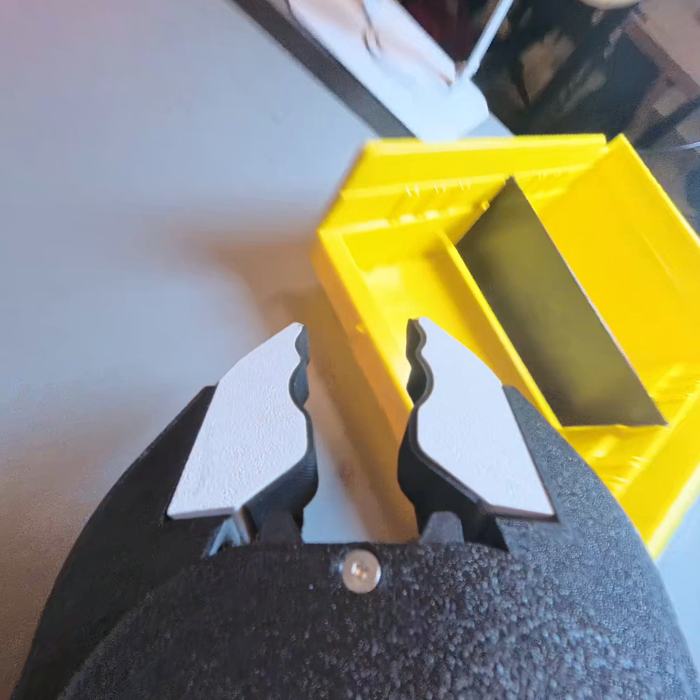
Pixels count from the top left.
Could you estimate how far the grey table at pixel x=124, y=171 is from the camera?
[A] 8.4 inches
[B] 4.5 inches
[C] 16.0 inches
[A]
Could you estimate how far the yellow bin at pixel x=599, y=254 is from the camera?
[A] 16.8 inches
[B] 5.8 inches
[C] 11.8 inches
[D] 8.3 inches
[C]
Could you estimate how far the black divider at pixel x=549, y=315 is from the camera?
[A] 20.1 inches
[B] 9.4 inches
[B]
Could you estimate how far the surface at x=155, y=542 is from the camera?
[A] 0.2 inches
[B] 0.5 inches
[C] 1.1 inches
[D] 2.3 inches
[D]
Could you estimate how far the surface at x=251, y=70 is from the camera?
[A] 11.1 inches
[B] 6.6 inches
[A]
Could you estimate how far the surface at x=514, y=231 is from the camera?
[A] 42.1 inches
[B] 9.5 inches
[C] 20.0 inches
[B]
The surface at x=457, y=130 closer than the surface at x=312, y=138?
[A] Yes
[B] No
[B]
